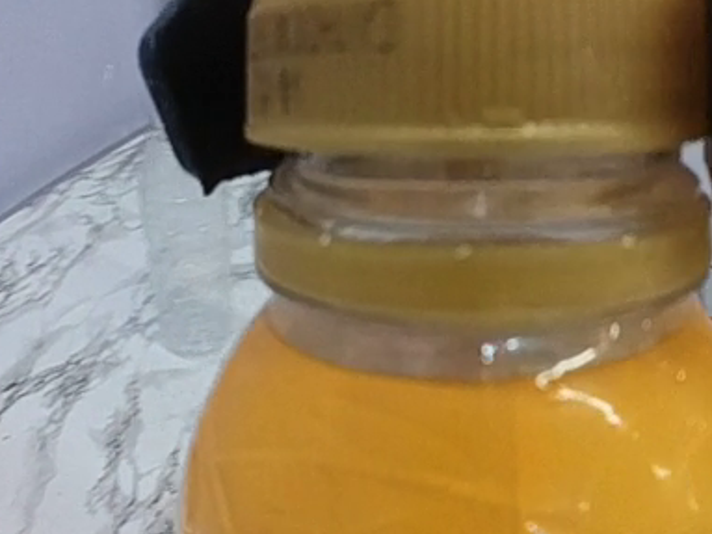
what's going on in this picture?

a bottle with an orange-yellow body and a ribbed cap is seen very close up, with a black object beside the cap and a white marble-patterned surface behind it.

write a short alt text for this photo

close-up of the top of an orange bottle over a marble-look surface.

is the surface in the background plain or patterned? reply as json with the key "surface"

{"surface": "patterned"}

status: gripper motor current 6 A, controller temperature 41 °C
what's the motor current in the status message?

6 A

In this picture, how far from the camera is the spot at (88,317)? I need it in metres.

Measured from the camera, the spot at (88,317) is 0.52 m away.

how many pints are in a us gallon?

8 pints

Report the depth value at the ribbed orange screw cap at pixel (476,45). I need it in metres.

The z-distance from the camera to the ribbed orange screw cap at pixel (476,45) is 0.05 m.

